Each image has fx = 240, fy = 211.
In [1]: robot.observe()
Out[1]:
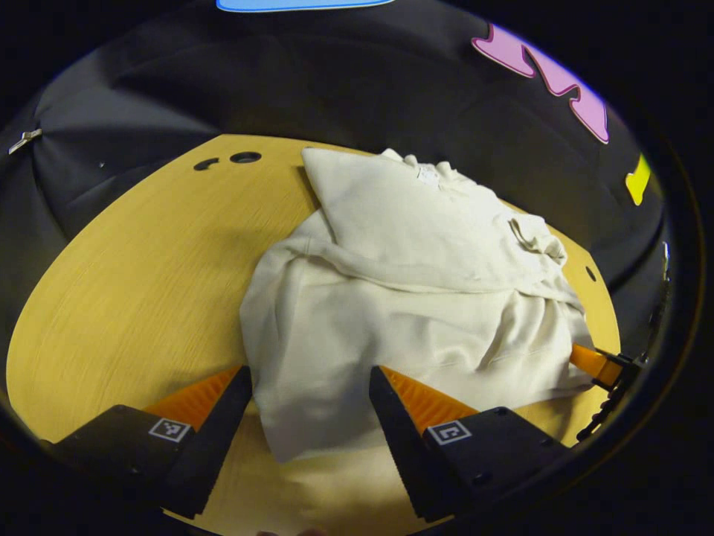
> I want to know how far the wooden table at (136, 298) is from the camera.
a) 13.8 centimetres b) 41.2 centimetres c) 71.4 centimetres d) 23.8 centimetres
a) 13.8 centimetres
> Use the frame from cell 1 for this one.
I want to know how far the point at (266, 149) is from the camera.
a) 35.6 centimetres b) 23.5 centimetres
a) 35.6 centimetres
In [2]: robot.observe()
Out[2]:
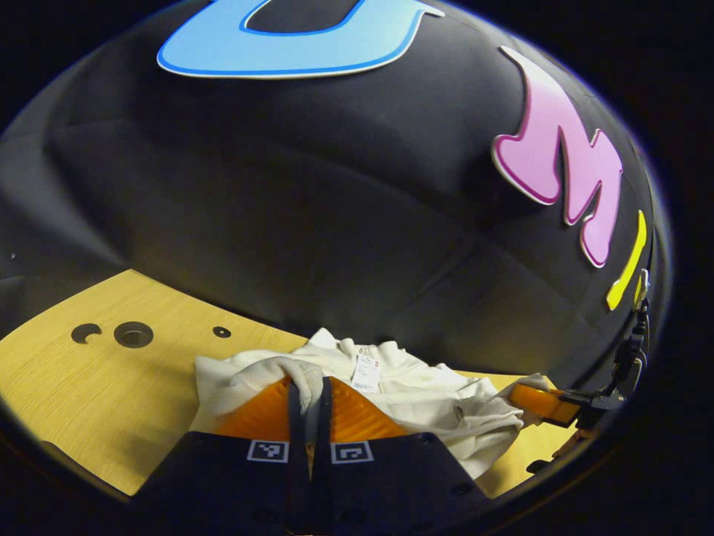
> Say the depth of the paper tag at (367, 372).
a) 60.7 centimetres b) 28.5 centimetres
b) 28.5 centimetres
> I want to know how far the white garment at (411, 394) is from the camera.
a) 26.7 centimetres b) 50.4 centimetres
a) 26.7 centimetres
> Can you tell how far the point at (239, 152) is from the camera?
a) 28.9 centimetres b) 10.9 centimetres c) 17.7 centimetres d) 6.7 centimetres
c) 17.7 centimetres
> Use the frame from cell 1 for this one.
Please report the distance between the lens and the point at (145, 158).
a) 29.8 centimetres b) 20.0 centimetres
a) 29.8 centimetres
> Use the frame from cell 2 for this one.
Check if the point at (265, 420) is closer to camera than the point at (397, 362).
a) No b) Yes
b) Yes
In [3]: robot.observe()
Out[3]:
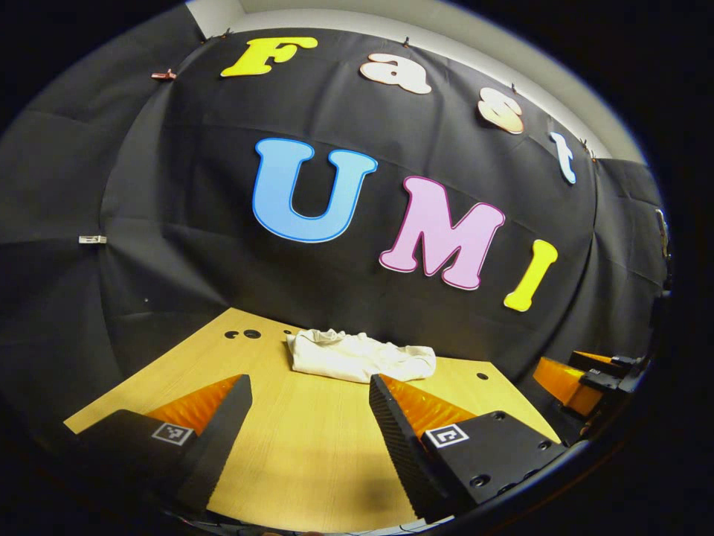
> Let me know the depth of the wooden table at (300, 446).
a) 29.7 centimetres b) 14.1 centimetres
a) 29.7 centimetres
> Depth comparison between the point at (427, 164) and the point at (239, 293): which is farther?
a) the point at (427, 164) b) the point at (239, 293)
b) the point at (239, 293)
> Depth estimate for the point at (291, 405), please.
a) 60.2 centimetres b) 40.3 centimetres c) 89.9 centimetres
b) 40.3 centimetres
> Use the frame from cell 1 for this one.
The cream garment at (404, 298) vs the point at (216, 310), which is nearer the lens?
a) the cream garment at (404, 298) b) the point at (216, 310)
b) the point at (216, 310)
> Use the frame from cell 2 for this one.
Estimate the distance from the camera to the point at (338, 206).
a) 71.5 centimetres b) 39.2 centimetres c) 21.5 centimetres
c) 21.5 centimetres
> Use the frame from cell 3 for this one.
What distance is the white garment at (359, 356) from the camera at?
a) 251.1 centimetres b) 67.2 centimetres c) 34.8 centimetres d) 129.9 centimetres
b) 67.2 centimetres
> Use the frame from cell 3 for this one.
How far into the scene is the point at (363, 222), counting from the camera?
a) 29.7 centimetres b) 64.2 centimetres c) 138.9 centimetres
b) 64.2 centimetres
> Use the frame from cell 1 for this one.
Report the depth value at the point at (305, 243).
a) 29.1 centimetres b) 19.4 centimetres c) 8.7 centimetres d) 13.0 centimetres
b) 19.4 centimetres
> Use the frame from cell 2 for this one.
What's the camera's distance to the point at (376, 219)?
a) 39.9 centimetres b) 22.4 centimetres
b) 22.4 centimetres
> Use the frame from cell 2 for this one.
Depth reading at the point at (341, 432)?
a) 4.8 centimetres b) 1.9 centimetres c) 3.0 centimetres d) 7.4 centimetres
d) 7.4 centimetres
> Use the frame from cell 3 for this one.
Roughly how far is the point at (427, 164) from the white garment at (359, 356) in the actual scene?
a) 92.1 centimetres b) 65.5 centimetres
b) 65.5 centimetres
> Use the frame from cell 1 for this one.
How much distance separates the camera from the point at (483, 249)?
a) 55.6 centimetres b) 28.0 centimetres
b) 28.0 centimetres
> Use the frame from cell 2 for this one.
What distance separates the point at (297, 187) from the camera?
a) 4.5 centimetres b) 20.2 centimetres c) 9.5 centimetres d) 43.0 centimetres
b) 20.2 centimetres
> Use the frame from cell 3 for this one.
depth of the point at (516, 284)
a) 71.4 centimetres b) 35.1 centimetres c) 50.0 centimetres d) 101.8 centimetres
a) 71.4 centimetres
